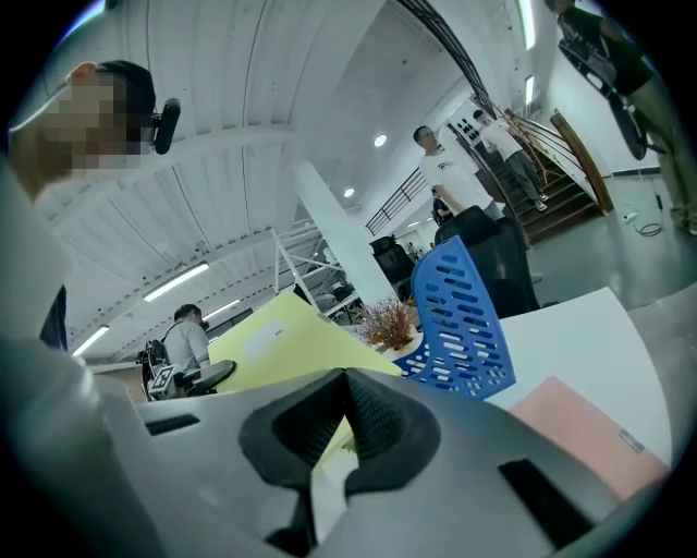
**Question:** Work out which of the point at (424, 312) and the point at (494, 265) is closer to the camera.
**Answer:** point at (424, 312)

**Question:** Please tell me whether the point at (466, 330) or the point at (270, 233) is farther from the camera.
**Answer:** point at (270, 233)

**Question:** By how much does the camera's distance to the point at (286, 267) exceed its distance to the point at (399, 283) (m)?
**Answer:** 0.70

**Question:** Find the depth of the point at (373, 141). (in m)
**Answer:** 4.28

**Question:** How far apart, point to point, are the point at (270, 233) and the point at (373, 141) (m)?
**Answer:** 4.54

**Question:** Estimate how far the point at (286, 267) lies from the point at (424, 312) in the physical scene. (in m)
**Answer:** 2.14

